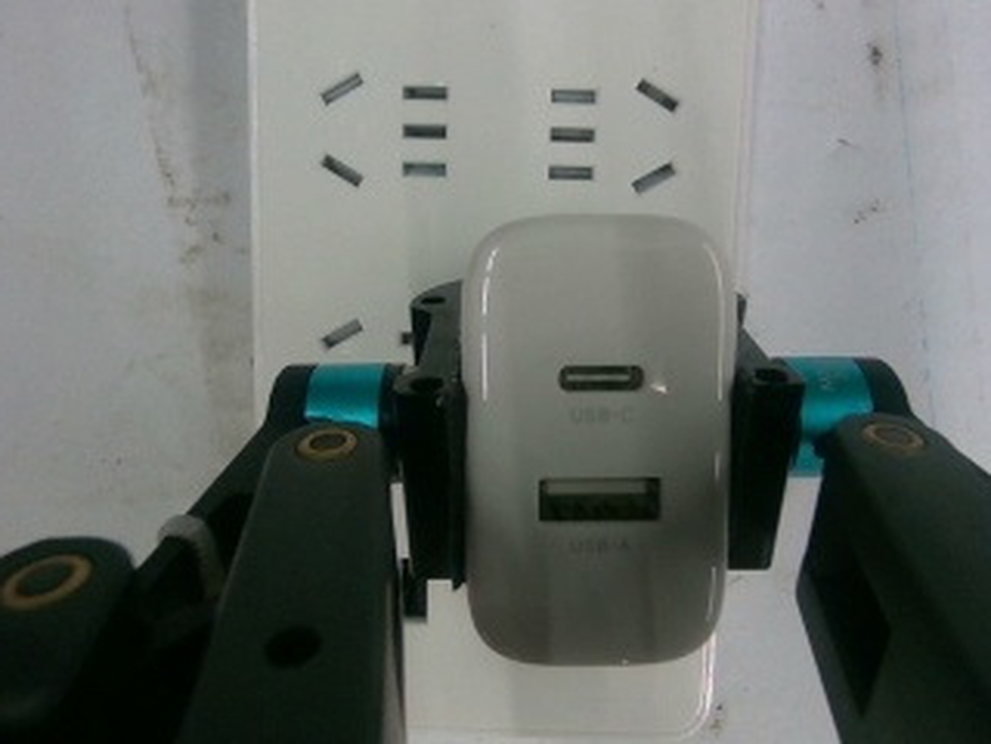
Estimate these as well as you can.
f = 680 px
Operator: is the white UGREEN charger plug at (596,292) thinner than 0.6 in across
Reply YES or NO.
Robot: NO
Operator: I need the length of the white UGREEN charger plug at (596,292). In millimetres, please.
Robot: 60 mm
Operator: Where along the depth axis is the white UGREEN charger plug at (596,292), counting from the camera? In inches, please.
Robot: 3.4 in
